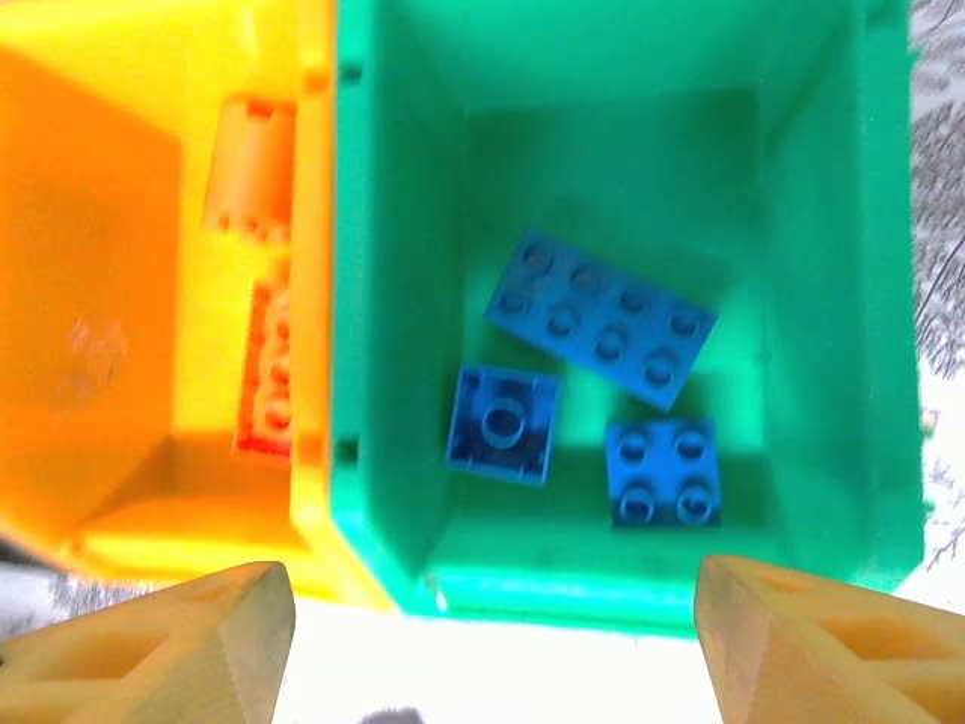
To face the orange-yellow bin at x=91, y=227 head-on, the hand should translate 13.5 centimetres left and 2.9 centimetres up.
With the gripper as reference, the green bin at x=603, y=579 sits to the right.
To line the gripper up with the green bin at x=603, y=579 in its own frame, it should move 3.0 centimetres right and 4.5 centimetres down.
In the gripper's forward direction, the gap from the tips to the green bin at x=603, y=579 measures 4.5 centimetres.
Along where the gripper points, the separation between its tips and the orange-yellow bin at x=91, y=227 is 13.1 centimetres.
